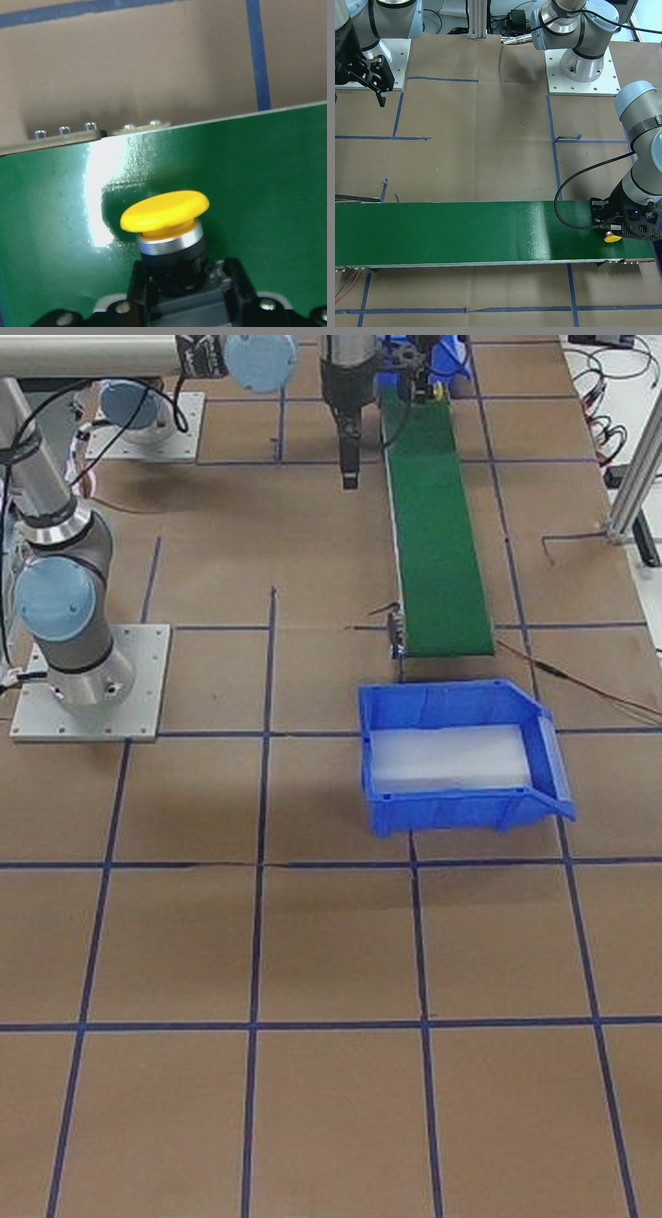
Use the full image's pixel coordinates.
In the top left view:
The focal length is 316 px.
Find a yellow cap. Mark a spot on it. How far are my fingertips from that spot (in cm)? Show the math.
Where the fingertips would meet: at (190, 278), depth: about 16.0 cm
Yellow cap: at (165, 212), depth: about 14.1 cm
Forward = object depth - fingertip depth = 14.1 - 16.0 = -1.9 cm
Right of the fingertips: about -1.3 cm
Down from the fingertips: about -3.6 cm
Distance = sqrt(forward^2 + right^2 + down^2) = sqrt((-1.9)^2 + (-1.3)^2 + (-3.6)^2) = 4.3 cm
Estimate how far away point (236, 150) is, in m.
0.175
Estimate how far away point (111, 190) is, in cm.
17.6
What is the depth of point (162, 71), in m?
0.236
